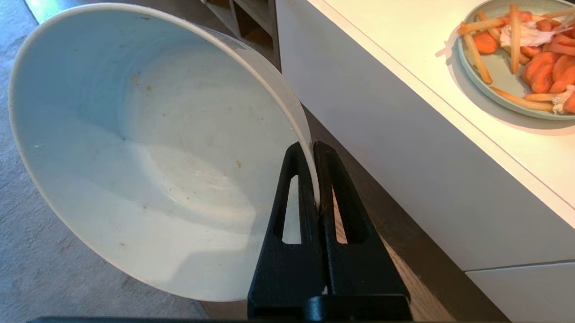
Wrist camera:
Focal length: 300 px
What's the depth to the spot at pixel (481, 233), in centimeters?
45.9 centimeters
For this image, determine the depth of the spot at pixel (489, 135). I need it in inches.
14.4 inches
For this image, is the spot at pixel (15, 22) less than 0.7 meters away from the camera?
no
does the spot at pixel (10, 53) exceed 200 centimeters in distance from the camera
no
